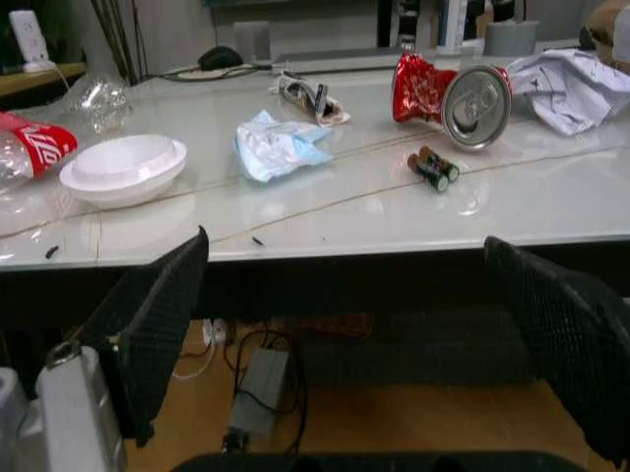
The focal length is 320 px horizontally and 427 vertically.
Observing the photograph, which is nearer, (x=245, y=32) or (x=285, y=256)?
(x=285, y=256)

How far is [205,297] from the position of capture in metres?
0.200

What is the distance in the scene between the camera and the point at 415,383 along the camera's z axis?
1.067 m

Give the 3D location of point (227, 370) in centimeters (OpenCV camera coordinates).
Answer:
(-31.2, 37.7, 115.0)

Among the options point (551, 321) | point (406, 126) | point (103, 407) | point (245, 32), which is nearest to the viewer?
point (103, 407)

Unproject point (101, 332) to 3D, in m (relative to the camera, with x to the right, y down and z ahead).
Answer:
(-0.045, 0.016, 0.067)

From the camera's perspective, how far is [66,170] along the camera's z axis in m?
0.244

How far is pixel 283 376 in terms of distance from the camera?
105.9 centimetres

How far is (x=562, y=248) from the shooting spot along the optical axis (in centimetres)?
18.2

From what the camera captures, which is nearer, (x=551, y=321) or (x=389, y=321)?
(x=551, y=321)

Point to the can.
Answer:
[447, 92]

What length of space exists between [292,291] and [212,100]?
1.306 feet

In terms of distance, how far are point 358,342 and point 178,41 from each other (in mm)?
2194

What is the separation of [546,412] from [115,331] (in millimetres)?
1260

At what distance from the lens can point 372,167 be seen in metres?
0.273

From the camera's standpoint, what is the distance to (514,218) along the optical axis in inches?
7.88

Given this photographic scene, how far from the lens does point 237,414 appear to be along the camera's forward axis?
0.973m

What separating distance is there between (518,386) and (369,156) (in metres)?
1.077
